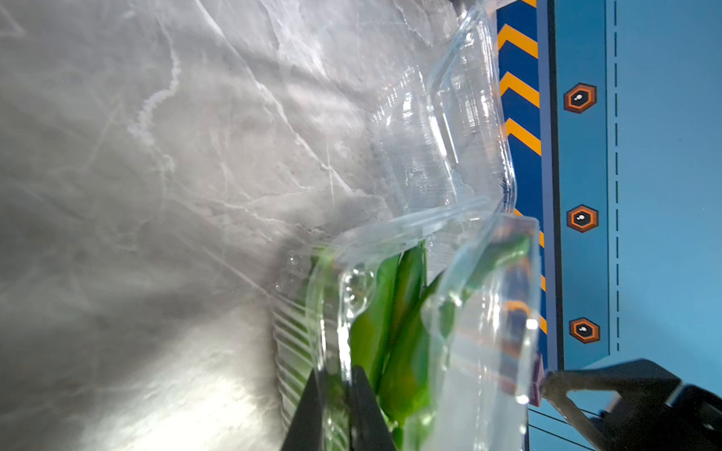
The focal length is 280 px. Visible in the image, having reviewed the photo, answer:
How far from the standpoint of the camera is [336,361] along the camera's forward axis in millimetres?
92

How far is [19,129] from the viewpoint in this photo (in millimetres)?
67

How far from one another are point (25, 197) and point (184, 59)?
0.213 feet

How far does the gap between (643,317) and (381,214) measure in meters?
0.565

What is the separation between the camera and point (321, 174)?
0.515 feet

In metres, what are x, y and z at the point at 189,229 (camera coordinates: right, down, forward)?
(-0.065, 0.001, 0.101)

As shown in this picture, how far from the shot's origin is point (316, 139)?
15.4 cm

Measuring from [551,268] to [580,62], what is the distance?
0.349 m

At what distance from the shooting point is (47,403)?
71mm

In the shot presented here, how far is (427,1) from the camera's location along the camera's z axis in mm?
273

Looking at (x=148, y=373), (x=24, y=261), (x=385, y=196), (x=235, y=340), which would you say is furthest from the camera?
(x=385, y=196)

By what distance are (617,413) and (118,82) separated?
0.317 metres

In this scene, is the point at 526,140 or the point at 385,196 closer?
the point at 385,196

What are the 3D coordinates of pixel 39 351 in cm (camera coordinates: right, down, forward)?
(-8.8, 3.2, 7.0)

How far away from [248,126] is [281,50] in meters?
0.044

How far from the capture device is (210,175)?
10.7 cm

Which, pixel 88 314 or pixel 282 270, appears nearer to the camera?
pixel 88 314

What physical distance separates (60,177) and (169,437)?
0.089 metres

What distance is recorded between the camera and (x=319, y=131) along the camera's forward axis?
15.6 centimetres

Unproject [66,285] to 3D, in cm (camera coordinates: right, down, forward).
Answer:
(-8.5, 1.6, 7.4)

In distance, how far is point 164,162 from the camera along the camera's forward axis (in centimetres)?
9.4

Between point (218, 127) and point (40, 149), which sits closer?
point (40, 149)

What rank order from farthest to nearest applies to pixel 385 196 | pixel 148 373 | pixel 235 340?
pixel 385 196 > pixel 235 340 > pixel 148 373
